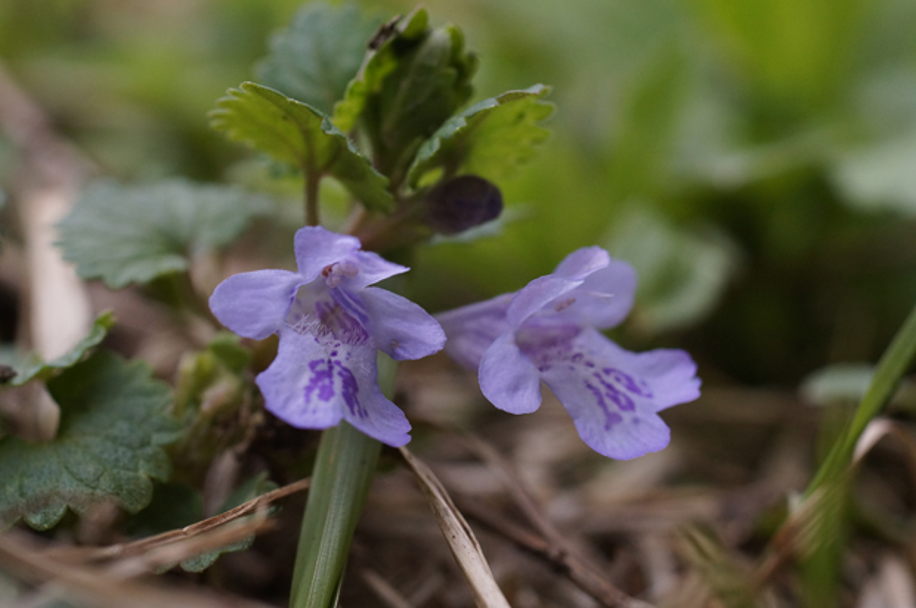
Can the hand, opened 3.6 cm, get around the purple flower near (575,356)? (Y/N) Y
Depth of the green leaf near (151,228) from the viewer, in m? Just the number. 0.112
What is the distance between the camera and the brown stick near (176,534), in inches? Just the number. 3.6
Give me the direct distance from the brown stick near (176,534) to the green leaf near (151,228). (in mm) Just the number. 34
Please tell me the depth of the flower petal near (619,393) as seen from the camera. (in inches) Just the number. 3.8
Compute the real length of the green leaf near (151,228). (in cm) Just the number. 2.0
